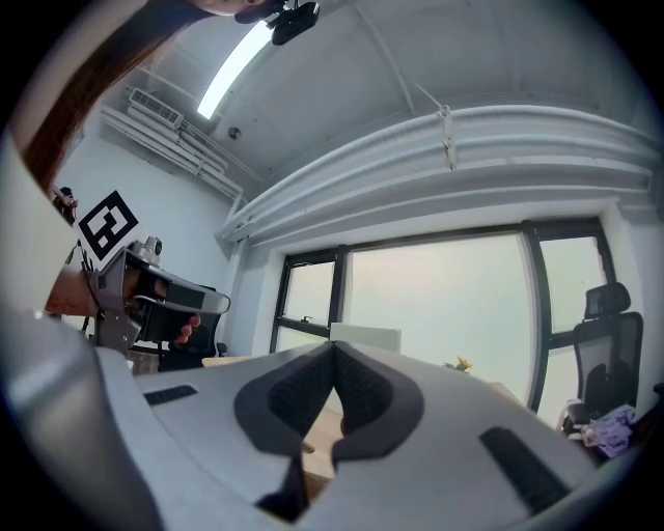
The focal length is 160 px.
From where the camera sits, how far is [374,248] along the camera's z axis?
151.3cm

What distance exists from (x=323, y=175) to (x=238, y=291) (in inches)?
82.69

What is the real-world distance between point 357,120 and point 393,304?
7.148 feet

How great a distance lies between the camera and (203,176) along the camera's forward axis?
183.5 centimetres

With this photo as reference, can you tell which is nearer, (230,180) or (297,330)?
(297,330)

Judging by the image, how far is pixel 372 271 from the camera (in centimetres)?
148.1

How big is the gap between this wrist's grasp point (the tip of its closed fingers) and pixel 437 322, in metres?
1.27

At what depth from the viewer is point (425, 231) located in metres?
1.20

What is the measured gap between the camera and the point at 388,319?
124.6 centimetres

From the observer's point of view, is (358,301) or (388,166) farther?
(358,301)

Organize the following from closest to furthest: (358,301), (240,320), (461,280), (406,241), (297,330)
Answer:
(461,280) < (406,241) < (358,301) < (297,330) < (240,320)

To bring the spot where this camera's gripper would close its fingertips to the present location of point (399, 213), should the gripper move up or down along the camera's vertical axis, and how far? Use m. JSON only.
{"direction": "up", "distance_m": 0.440}

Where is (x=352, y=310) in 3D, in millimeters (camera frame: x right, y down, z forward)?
(176, 455, 1475)

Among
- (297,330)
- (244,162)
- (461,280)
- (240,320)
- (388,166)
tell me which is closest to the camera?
(388,166)

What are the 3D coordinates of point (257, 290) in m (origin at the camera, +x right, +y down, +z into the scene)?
(-0.982, 0.353, 1.891)

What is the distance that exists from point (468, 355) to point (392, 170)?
139.2 centimetres

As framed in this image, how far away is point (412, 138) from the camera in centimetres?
67.9

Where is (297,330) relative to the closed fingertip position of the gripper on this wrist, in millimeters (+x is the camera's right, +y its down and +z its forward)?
(-420, 723, 1609)

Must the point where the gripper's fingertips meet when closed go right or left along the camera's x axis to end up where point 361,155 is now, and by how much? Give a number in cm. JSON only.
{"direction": "right", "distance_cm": 17.7}

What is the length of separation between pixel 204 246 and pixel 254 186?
1.42 metres

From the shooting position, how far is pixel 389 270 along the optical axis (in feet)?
4.54

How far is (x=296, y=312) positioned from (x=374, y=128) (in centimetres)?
245.5

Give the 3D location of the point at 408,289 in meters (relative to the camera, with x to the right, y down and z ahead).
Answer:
(0.623, 0.221, 1.236)

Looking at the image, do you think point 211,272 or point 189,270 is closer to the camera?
point 189,270

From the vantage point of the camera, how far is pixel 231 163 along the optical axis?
219.8cm

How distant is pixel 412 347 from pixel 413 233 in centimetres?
94.1

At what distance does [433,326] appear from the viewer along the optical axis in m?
1.03
